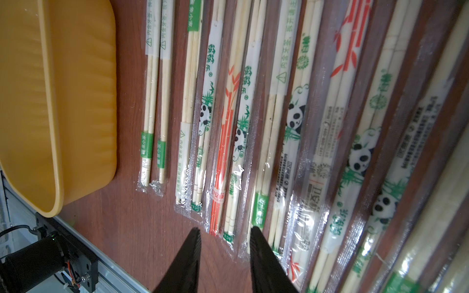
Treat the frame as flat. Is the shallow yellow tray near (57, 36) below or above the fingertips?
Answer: In the frame, the shallow yellow tray near (57, 36) is above the fingertips.
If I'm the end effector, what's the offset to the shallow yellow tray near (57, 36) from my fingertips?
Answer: It's 12.9 cm left, 10.1 cm up and 8.0 cm forward.
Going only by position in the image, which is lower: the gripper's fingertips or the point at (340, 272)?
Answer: In the image, the point at (340, 272) appears lower than the gripper's fingertips.
